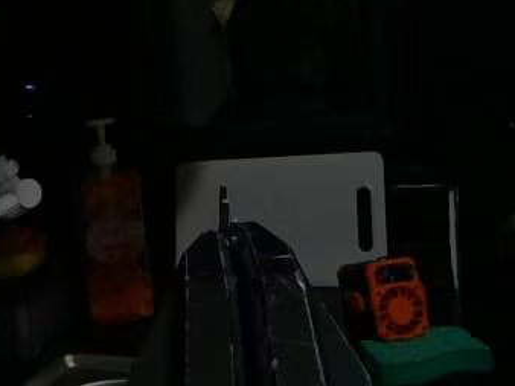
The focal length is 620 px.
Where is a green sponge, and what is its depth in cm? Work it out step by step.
Position in the image: (447, 350)
Edges: (423, 337), (432, 380)
Size in pixels = √((432 - 423)² + (380 - 337)²) = 44 px
Physical size ≈ 4.4 cm
Distance = focal length · physical size / size in pixels = 620 · 4.4 / 44 = 62.0 cm
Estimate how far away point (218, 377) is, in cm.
6.9
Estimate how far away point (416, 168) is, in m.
0.879
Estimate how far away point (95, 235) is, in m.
0.786
